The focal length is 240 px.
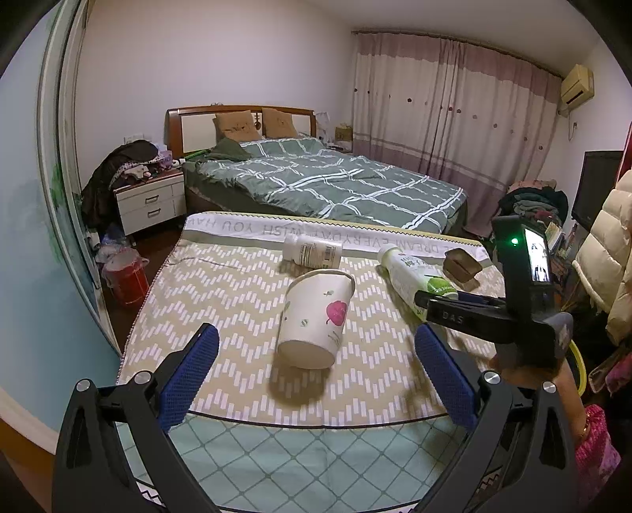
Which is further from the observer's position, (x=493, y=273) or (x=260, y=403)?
(x=493, y=273)

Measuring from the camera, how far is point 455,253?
418mm

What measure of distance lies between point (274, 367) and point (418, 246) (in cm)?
36.0

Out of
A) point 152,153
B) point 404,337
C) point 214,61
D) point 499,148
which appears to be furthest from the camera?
point 499,148

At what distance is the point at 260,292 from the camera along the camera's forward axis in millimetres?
308

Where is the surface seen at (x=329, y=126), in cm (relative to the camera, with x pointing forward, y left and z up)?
(318.4, -23.1, 195.7)

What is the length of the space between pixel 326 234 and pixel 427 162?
116.73 inches

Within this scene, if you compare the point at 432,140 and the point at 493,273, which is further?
the point at 432,140

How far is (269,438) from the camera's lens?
160 mm

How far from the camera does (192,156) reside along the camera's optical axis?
71.21 inches

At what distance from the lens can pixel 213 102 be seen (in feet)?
6.068

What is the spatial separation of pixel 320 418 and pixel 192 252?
0.312m

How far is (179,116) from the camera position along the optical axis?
5.351 ft

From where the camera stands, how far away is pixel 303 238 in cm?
34.7

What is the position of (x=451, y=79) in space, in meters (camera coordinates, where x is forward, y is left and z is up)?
(2.027, -1.724, 2.250)

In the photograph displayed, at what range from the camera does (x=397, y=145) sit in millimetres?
2895

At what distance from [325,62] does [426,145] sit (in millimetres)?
1779

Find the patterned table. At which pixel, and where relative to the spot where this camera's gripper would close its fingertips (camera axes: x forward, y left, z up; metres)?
[237,284], offset (0.185, 0.102, 0.002)
